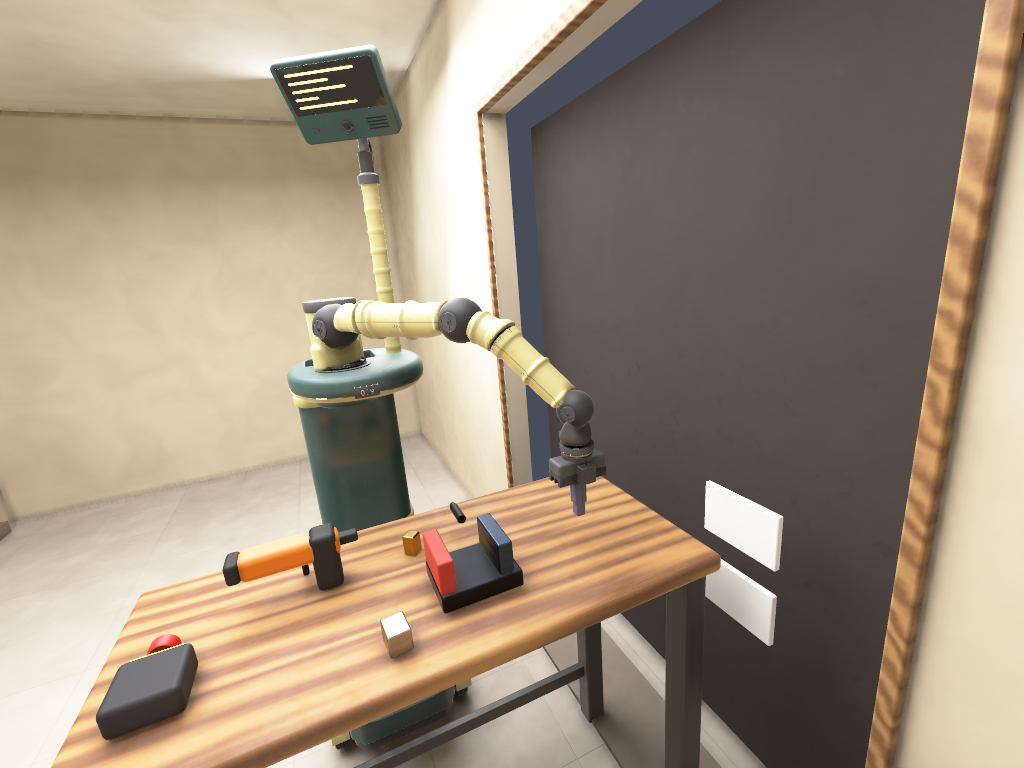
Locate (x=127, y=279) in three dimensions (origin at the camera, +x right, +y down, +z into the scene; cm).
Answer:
(-266.8, -72.5, 318.0)

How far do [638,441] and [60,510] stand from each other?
4.118 metres

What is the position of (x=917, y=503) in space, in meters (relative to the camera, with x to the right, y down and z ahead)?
(0.572, 0.169, 0.646)

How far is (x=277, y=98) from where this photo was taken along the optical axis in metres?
2.934

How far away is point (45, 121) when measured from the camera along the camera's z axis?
9.386 feet

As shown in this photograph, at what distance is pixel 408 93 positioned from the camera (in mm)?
2724

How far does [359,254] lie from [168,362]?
1.610 m

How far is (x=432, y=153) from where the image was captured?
2.497 meters

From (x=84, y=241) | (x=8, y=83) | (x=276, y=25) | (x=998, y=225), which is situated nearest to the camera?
(x=998, y=225)

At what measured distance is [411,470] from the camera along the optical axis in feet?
11.476

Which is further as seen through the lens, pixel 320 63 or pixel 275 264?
pixel 275 264

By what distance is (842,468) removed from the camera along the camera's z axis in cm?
96.5

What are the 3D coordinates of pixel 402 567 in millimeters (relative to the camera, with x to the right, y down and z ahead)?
(-230, 386, 963)

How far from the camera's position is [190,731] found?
644 millimetres

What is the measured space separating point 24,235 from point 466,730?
3.909m

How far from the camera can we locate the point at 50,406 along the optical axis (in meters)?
3.152

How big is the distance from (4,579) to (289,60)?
3292 mm

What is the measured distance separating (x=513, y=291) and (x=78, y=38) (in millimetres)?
2282

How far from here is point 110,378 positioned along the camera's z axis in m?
3.254

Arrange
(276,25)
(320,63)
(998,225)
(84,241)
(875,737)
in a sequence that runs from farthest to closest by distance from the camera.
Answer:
(84,241), (276,25), (320,63), (875,737), (998,225)

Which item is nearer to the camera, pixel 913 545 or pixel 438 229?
pixel 913 545

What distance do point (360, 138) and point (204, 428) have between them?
10.681 feet

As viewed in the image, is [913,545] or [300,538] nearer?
[913,545]
